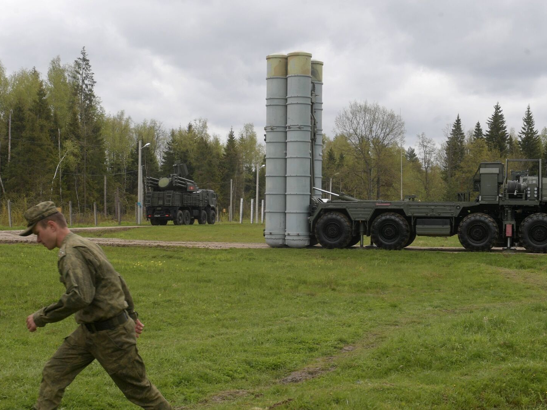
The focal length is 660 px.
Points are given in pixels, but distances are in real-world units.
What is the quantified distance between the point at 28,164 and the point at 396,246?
43.4 meters

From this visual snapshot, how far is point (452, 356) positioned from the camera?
29.2 ft

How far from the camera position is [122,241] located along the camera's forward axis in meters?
26.5

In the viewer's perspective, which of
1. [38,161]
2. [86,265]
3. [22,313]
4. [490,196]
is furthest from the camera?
[38,161]

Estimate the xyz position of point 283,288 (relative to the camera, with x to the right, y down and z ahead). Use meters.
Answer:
(0.26, 2.06, 16.28)

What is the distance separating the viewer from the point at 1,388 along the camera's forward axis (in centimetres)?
709

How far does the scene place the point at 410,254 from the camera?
72.1ft

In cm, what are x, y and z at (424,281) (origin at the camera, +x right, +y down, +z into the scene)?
(404, 204, 1753)

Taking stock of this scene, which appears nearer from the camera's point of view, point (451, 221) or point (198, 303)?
point (198, 303)

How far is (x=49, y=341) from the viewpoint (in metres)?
10.5

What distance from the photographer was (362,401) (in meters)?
6.63

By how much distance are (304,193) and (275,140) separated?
2401 mm

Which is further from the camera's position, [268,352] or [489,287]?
[489,287]

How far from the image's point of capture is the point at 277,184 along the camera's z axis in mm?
25614

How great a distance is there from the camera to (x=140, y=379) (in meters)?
5.43

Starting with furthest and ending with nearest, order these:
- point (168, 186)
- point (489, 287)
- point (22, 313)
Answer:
point (168, 186) > point (489, 287) > point (22, 313)

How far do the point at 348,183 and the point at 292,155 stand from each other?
4876 centimetres

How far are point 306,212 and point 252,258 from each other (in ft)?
15.1

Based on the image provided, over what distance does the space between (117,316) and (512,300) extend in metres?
11.6

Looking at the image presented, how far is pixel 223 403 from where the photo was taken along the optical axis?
707 centimetres

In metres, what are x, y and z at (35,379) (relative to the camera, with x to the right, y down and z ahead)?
(-2.66, 1.95, 7.42)

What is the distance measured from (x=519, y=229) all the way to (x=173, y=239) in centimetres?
1512

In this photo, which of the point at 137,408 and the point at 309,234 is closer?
the point at 137,408
